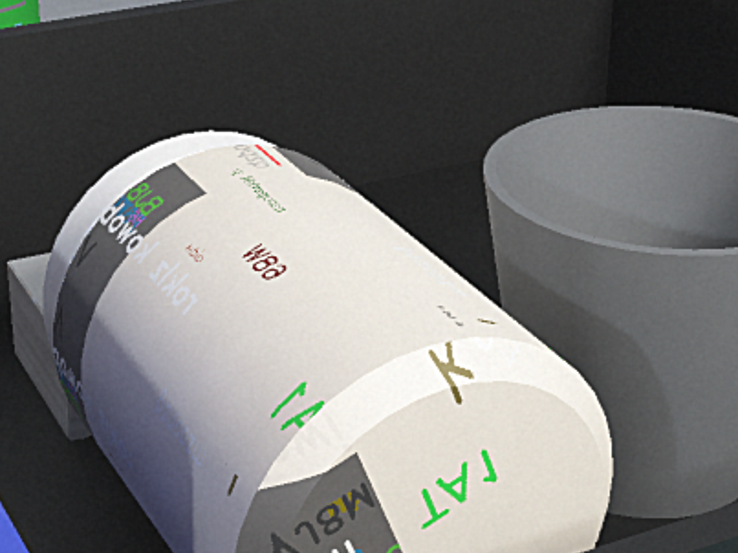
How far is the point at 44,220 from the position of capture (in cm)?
54.2

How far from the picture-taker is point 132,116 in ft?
1.777

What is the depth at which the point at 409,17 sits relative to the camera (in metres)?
0.575

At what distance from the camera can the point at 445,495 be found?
335mm

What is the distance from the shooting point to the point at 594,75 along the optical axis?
622 millimetres

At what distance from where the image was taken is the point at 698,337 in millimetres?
392

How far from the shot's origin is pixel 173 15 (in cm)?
53.3
